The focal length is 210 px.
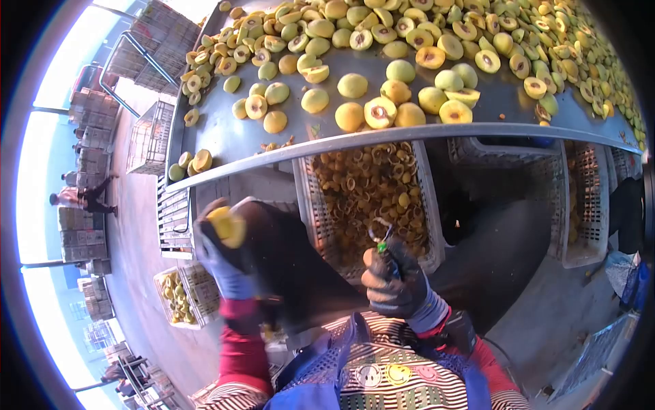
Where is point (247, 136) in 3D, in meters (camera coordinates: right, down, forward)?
(-0.226, -0.188, 0.474)

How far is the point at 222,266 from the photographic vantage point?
254 mm

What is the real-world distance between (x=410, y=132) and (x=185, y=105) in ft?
2.583

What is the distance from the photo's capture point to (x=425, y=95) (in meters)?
0.324

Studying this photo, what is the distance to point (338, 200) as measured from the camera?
69.9 centimetres

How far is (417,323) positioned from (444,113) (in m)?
0.360

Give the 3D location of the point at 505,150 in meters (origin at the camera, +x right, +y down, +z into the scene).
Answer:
(0.466, -0.166, 0.421)

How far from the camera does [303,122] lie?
1.416ft

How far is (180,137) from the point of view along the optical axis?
58.2cm

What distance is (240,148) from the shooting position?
1.580ft

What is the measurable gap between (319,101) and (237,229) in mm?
301

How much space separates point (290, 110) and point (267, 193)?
1.741 feet

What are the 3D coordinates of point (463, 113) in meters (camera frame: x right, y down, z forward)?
(0.223, -0.171, 0.290)

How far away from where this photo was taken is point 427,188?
47.7cm

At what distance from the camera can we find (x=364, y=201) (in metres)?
0.669

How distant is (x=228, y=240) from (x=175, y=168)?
46.6 centimetres

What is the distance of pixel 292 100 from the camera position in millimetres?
444

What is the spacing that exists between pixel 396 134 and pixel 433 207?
22.9 cm
